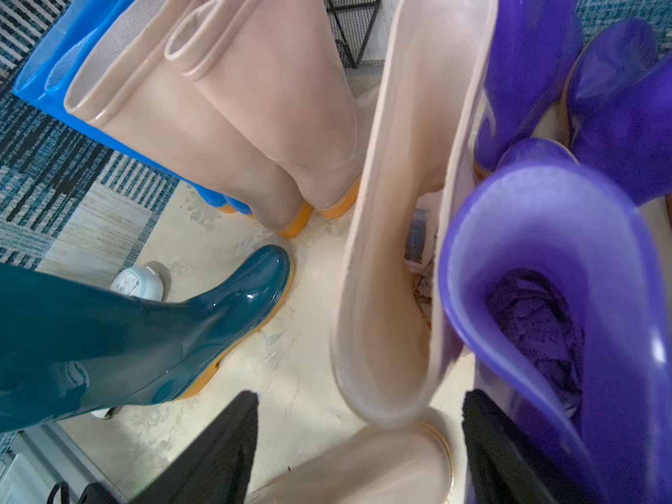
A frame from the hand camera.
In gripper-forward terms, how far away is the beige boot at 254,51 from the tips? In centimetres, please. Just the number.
19.3
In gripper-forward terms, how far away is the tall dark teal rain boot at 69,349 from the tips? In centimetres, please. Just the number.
11.4
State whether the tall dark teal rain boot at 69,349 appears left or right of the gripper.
left
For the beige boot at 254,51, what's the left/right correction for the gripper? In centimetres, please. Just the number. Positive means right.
-8.3
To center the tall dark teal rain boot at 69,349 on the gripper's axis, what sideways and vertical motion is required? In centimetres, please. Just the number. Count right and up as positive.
-24.7, -8.9
